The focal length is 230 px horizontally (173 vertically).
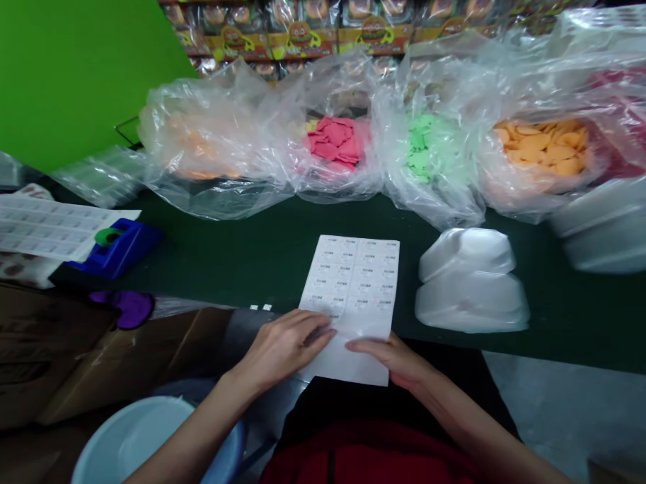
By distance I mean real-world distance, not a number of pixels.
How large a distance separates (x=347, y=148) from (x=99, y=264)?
637 mm

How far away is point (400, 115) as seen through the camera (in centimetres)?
45.4

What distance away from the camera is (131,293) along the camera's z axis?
65.0 centimetres

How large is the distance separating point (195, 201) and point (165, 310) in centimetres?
42.7

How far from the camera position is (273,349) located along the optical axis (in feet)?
0.914

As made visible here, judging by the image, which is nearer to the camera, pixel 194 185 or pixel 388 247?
pixel 388 247

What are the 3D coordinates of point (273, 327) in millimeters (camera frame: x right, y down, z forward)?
(-66, 152, 298)

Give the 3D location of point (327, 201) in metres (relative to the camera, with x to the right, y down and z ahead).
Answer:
(0.012, -0.121, 0.512)

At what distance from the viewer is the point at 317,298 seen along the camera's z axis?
404mm

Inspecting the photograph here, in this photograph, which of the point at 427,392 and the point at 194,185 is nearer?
the point at 427,392

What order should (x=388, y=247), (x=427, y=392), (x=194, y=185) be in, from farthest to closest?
1. (x=194, y=185)
2. (x=388, y=247)
3. (x=427, y=392)

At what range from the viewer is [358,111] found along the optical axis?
27.84 inches

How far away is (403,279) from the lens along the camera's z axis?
1.320ft

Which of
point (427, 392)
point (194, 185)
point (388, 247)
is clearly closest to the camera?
point (427, 392)

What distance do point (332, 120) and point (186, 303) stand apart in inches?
31.57

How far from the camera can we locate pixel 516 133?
0.568 meters

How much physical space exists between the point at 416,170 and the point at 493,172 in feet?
0.531

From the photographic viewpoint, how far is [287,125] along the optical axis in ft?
1.829

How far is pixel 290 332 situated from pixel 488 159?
532 mm

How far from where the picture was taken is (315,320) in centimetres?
32.4

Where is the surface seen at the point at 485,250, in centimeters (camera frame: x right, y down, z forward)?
(21.1, 1.6, 28.2)

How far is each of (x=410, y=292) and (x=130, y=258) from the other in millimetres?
558
